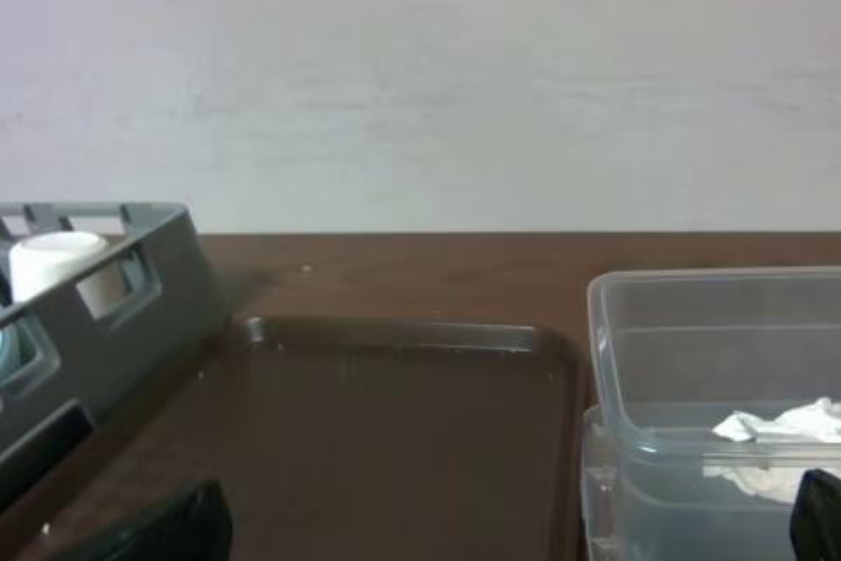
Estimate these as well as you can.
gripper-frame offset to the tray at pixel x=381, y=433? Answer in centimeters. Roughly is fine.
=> left by 7 centimetres; down by 14 centimetres; forward by 22 centimetres
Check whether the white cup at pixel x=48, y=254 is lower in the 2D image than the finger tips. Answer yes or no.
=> no
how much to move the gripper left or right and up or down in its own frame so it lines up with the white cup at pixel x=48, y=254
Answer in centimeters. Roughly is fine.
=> left by 30 centimetres; down by 5 centimetres
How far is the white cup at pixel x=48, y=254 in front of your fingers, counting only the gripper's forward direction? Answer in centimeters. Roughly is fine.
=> 28 centimetres
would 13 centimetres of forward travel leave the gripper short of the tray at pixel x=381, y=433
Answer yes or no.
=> yes
